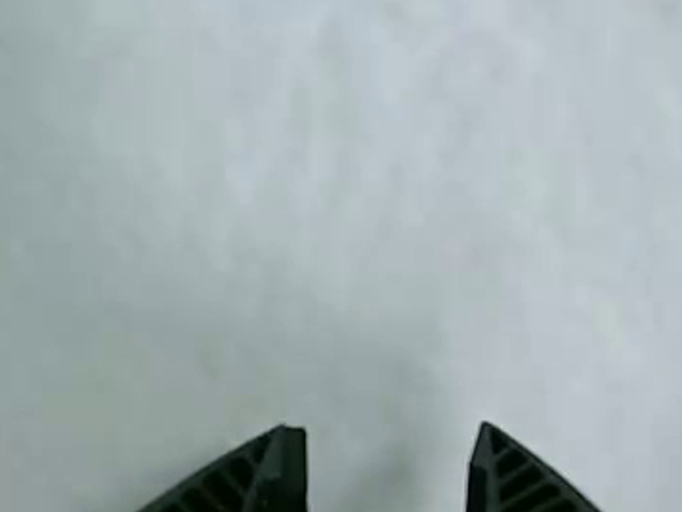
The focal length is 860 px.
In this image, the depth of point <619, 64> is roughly 19.3 centimetres.
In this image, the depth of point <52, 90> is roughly 17.5 centimetres.
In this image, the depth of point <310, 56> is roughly 18.2 centimetres.
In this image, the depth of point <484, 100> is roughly 18.9 centimetres.
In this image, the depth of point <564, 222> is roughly 19.1 centimetres.
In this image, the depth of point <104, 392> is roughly 16.9 centimetres.
